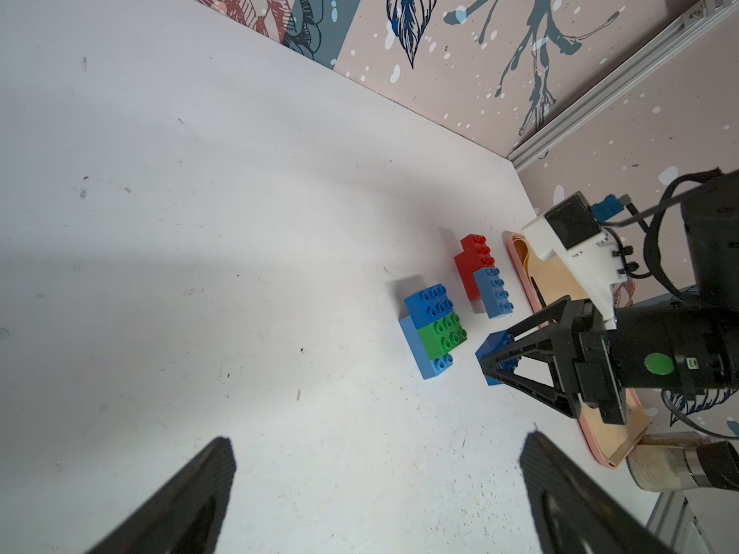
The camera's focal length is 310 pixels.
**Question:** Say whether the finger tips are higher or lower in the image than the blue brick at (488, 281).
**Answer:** Lower

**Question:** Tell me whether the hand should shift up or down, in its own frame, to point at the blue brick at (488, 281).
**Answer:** Down

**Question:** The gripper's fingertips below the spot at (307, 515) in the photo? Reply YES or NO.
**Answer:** NO

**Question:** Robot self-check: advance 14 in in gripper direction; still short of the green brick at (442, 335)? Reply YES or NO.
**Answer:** NO

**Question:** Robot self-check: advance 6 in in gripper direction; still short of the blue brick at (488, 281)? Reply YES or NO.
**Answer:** YES

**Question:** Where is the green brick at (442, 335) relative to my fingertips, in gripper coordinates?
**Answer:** 69 mm to the right, 110 mm down, 192 mm forward

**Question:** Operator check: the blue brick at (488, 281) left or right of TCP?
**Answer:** Right

